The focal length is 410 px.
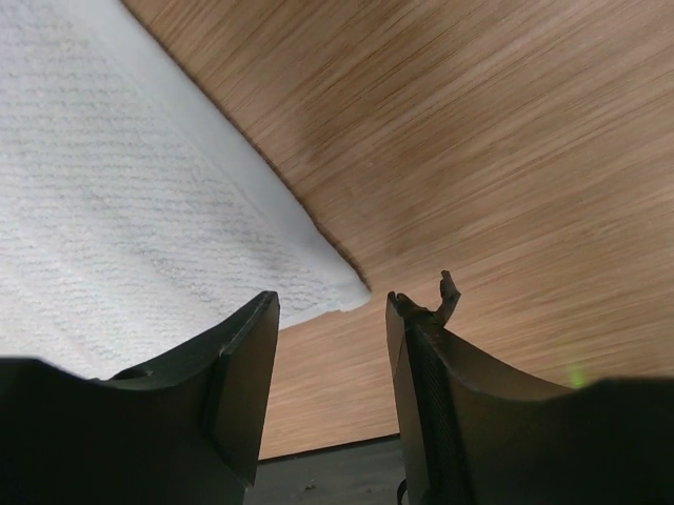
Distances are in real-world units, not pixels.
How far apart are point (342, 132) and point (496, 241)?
0.211ft

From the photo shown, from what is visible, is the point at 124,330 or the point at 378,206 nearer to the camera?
the point at 378,206

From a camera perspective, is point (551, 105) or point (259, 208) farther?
point (259, 208)

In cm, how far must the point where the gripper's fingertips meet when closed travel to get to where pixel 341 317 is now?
3.2

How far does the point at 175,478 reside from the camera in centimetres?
6.4

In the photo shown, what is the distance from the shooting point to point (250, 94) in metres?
0.12

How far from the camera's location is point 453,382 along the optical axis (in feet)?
0.24

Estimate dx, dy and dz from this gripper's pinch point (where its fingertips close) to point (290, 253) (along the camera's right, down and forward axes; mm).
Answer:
(-16, -18, 7)

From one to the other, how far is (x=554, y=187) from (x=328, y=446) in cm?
22.3

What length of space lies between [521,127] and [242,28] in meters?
0.08

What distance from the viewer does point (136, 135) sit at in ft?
0.43

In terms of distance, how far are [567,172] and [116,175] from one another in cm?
14.6

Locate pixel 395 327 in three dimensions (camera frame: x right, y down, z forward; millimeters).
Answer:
(19, 25, 135)

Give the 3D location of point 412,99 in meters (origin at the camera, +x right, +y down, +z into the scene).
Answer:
(0.020, -0.041, 0.111)

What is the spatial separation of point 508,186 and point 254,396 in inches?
3.75

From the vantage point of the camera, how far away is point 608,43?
9.6cm

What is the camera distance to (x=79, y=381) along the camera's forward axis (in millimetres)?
41

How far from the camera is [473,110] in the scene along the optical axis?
0.11 m

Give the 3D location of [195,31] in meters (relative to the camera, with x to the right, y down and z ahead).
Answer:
(-0.038, -0.058, 0.107)

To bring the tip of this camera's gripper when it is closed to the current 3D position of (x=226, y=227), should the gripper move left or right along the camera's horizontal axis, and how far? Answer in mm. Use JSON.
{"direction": "left", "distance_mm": 39}

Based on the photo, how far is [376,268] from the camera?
0.16 metres

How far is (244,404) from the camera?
97 mm

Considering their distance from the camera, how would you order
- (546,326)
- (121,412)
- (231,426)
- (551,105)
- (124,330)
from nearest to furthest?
(121,412) → (231,426) → (551,105) → (546,326) → (124,330)

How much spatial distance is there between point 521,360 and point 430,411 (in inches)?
4.65

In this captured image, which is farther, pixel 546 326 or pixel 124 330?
pixel 124 330

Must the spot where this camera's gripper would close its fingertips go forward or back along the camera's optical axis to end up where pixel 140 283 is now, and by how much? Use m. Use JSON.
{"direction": "forward", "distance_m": 0.033}

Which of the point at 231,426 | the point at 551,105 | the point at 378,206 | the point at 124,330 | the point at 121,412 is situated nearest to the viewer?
the point at 121,412
